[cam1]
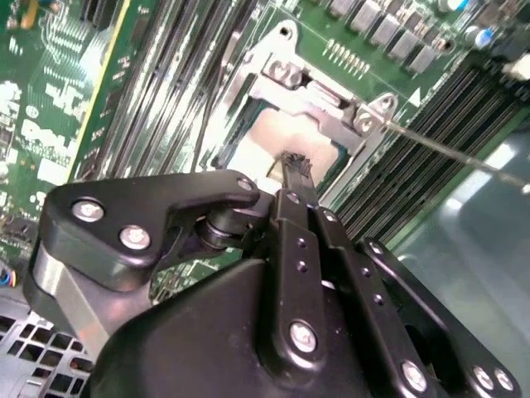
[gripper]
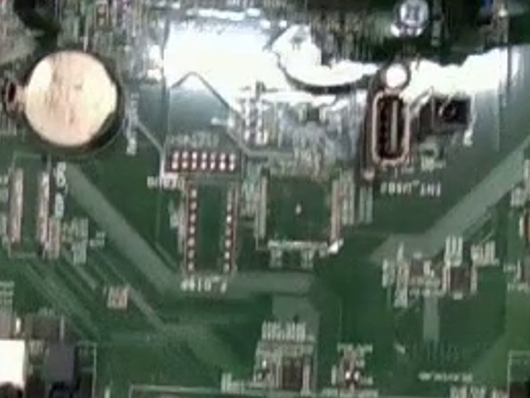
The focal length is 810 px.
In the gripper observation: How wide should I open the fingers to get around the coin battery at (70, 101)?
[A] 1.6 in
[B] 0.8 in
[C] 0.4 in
B
